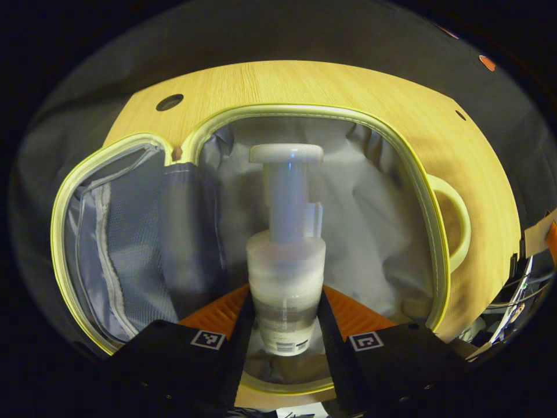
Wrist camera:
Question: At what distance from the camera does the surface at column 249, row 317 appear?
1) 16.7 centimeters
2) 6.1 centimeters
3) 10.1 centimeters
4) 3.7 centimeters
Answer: 3

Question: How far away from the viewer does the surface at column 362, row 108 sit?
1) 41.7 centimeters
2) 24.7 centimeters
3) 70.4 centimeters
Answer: 2

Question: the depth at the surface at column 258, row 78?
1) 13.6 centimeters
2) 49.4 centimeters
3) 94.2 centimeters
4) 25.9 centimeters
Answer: 4

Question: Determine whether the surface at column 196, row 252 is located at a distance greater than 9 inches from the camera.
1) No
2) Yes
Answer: 1

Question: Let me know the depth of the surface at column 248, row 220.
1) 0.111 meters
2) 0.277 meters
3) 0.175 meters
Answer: 3

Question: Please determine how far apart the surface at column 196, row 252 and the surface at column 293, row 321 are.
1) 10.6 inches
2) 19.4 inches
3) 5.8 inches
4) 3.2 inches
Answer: 4

